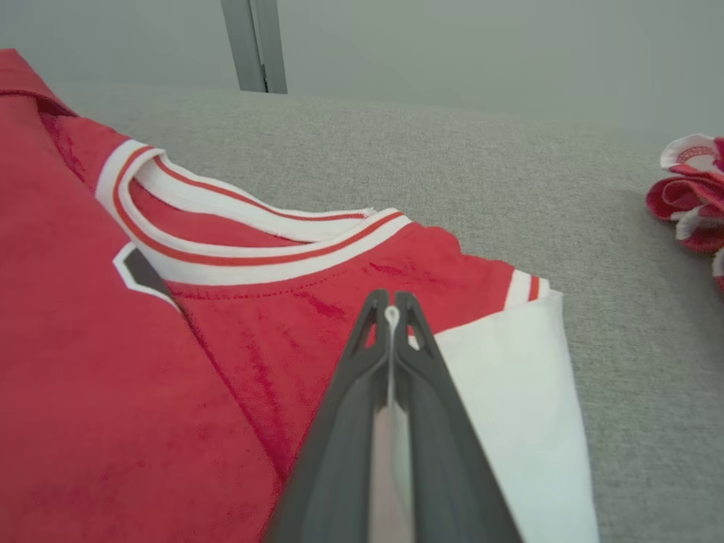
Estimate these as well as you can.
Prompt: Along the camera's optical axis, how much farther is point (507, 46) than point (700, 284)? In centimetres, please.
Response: Approx. 34.7 centimeters.

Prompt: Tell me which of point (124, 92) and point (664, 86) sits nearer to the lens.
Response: Point (124, 92).

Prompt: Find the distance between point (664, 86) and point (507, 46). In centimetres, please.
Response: Approx. 24.9 centimeters.

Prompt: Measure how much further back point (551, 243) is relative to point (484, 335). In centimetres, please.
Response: Approx. 5.2 centimeters.

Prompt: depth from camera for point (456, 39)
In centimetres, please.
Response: Approx. 51.4 centimeters.

